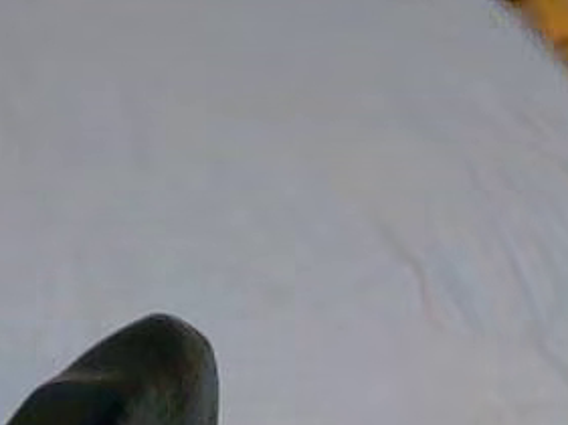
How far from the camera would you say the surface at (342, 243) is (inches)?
19.3 in
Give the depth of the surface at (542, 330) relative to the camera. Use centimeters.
41.3 cm
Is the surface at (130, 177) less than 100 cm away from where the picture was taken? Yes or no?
Yes
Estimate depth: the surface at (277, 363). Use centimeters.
40.5 cm
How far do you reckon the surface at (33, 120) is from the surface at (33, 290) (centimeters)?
21.7 cm
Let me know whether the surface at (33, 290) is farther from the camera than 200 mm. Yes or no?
Yes
